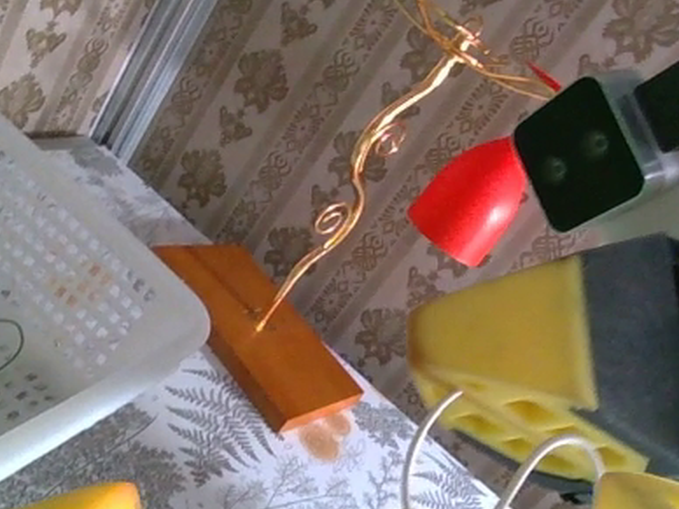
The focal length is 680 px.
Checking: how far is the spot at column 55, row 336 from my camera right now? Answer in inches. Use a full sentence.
The spot at column 55, row 336 is at a depth of 18.4 in.
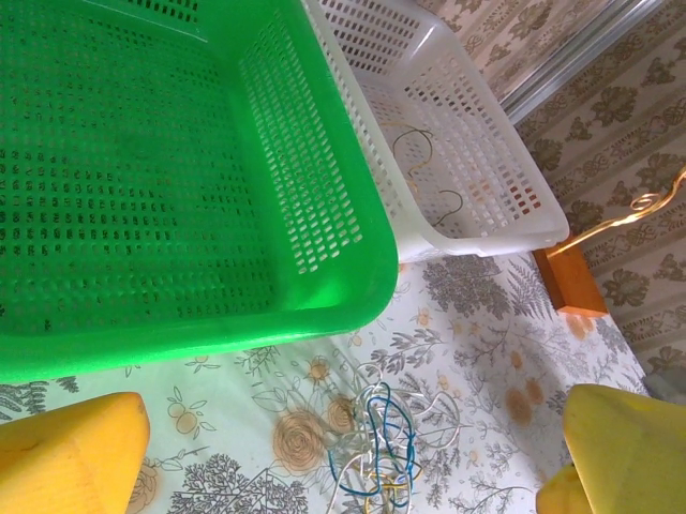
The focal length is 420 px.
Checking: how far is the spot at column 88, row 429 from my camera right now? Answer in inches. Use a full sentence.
The spot at column 88, row 429 is at a depth of 3.0 in.
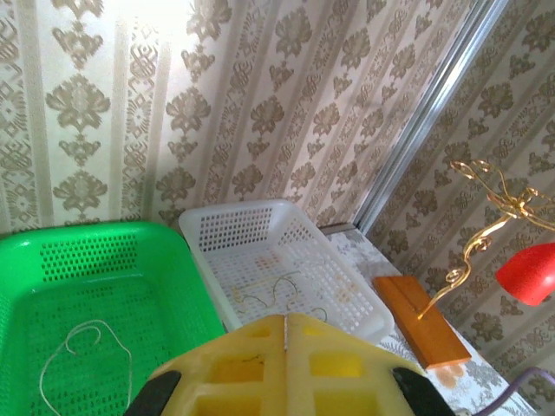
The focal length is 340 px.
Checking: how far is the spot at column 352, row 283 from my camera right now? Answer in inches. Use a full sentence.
The spot at column 352, row 283 is at a depth of 24.1 in.
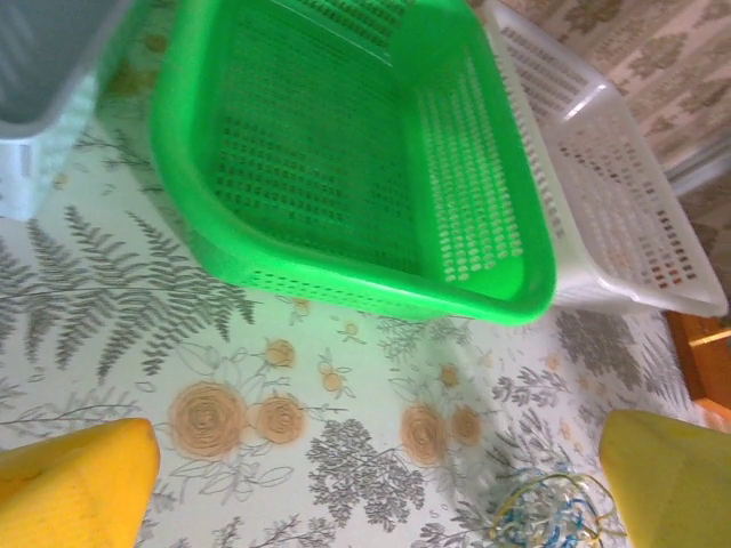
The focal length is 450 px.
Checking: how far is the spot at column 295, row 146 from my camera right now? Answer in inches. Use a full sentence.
The spot at column 295, row 146 is at a depth of 14.0 in.
